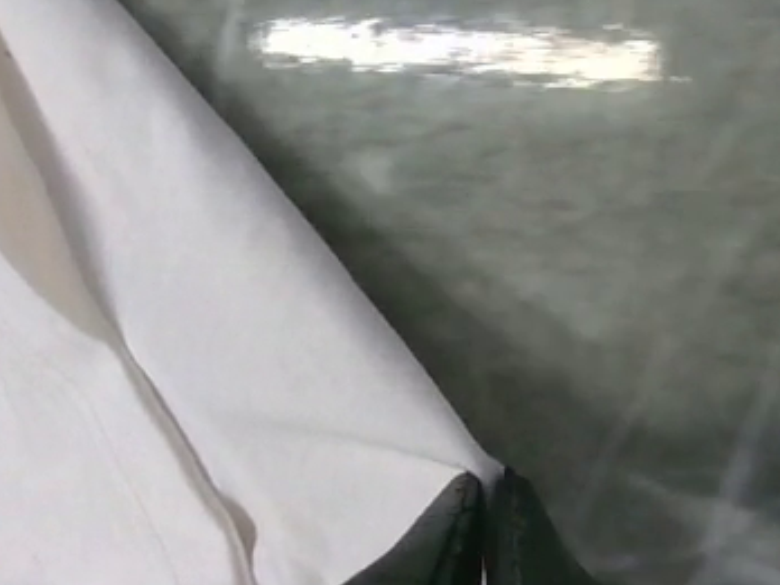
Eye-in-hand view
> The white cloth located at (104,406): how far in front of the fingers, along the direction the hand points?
1.5 inches
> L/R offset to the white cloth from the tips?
3.4 inches to the left
